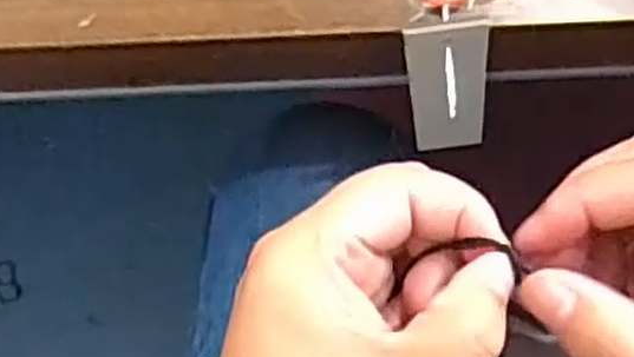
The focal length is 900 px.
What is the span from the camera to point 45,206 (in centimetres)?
113.5

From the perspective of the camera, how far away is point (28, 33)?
364mm

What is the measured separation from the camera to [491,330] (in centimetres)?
22.7

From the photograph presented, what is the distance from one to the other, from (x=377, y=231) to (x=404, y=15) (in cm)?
12.5

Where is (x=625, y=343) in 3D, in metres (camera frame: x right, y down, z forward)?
(0.077, 0.042, 0.220)

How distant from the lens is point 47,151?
1.132 m

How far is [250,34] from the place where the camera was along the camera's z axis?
35.0 centimetres

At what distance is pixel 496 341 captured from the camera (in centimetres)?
22.7

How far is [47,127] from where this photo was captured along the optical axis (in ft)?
3.692

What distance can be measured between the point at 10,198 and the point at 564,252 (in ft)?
3.251

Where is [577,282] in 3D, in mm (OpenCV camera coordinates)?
(67, 27, 227)

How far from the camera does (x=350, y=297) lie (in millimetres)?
242

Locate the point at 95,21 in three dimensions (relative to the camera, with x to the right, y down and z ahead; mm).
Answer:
(-85, -61, 361)

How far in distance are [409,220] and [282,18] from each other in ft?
0.436

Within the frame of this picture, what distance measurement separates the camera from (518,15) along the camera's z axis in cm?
34.1
